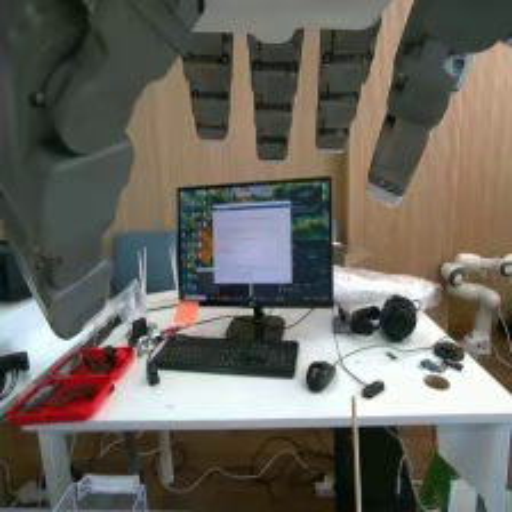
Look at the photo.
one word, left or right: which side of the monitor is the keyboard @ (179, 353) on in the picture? left
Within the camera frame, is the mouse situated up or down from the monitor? down
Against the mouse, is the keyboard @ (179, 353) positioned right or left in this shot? left
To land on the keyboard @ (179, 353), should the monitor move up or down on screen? down
